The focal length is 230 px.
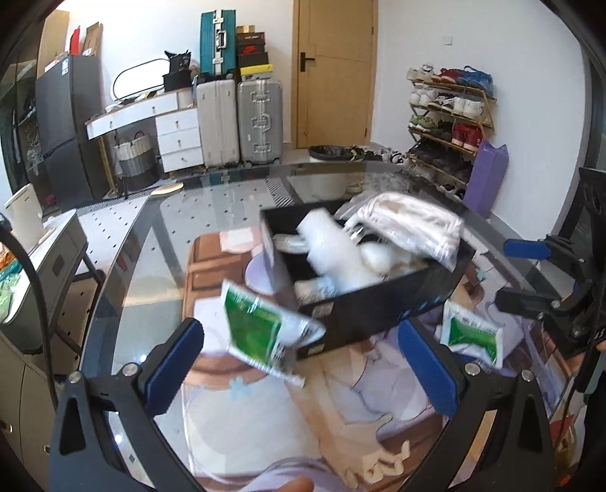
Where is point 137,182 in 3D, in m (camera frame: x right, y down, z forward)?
(-1.361, -0.571, 1.511)

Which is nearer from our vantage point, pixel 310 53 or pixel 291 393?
pixel 291 393

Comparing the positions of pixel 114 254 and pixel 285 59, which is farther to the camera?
pixel 285 59

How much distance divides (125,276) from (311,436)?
280 mm

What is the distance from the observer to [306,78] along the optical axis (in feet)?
5.96

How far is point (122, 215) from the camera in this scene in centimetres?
124.6

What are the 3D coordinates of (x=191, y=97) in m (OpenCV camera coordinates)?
(-0.833, -1.166, 1.323)

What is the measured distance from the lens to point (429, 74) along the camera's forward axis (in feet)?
3.60

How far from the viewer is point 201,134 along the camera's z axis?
4.896 ft

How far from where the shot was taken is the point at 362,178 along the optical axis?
0.53 m

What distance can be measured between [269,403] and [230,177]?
1.589 ft

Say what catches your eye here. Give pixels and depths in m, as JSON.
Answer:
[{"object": "small white fluffy ball", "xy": [383, 253], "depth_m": 0.210}]

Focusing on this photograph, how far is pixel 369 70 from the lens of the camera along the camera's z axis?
1876mm

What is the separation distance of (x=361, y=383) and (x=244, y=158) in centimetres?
186.8

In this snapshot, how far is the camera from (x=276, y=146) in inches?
68.15

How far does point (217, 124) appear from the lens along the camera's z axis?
1.48 metres

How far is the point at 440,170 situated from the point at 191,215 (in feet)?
5.32

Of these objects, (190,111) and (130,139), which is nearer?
(190,111)
